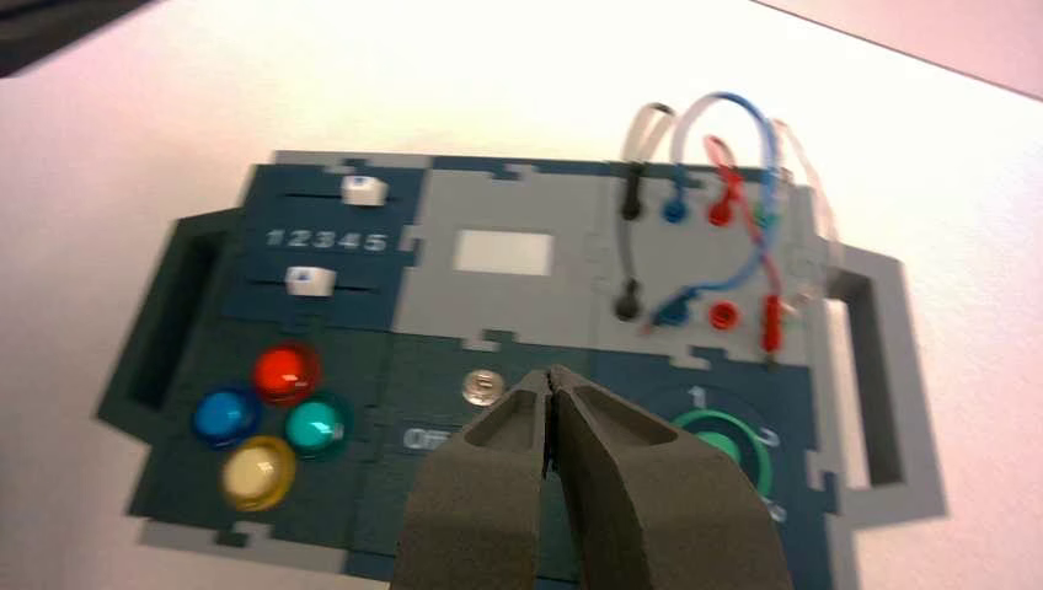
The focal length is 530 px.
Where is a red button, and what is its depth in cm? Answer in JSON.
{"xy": [288, 363], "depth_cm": 25.4}
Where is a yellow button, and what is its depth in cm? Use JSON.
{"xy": [258, 467], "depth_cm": 23.6}
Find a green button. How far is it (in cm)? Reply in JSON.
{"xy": [313, 423], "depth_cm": 24.0}
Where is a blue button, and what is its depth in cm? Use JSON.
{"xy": [226, 417], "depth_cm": 24.6}
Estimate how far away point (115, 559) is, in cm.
31.5
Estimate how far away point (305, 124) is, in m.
0.440
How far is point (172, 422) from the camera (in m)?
0.256
